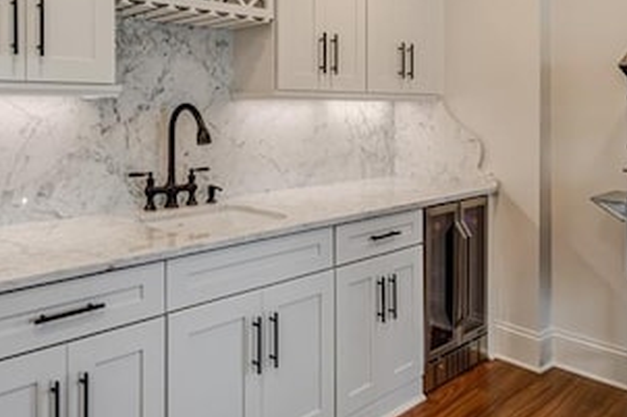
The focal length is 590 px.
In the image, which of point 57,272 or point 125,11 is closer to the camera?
point 57,272

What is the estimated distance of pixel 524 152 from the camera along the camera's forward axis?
3487mm

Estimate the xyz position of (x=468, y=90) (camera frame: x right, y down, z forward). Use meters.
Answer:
(0.88, -0.72, 3.68)

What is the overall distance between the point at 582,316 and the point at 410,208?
50.8 inches

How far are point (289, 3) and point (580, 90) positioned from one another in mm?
1697

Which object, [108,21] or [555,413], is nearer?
[108,21]

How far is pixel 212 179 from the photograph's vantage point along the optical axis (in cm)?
285

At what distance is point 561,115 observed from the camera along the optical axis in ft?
11.4

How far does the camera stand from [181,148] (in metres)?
2.68

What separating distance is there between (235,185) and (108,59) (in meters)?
1.14

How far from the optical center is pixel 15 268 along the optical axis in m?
1.54

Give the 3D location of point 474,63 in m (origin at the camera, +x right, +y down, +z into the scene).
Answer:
(0.90, -0.87, 3.62)

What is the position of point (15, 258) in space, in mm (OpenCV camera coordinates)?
(-889, 153, 1649)

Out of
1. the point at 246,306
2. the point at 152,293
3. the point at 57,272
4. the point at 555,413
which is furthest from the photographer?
the point at 555,413

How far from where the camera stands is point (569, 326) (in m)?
3.64

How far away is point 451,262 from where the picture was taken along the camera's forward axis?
337cm

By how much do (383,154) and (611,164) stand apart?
1.21m

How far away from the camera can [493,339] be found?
3.77 metres

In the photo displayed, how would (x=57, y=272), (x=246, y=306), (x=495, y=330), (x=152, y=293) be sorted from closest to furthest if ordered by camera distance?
(x=57, y=272)
(x=152, y=293)
(x=246, y=306)
(x=495, y=330)

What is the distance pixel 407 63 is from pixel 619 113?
105 centimetres

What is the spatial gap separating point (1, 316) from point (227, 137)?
1.62 meters

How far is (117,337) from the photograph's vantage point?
175 cm
